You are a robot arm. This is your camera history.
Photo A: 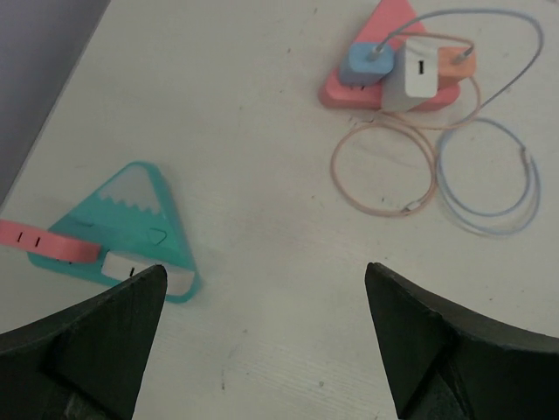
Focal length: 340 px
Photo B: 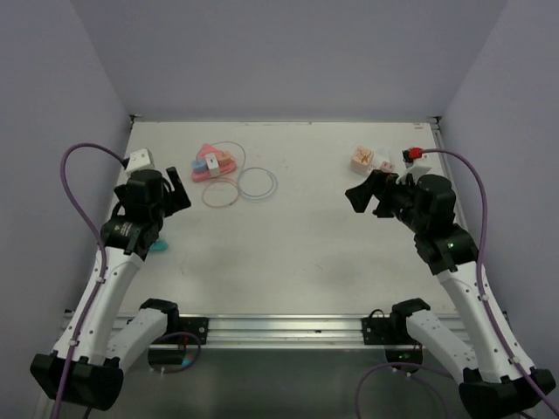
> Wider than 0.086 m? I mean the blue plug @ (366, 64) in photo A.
Nope.
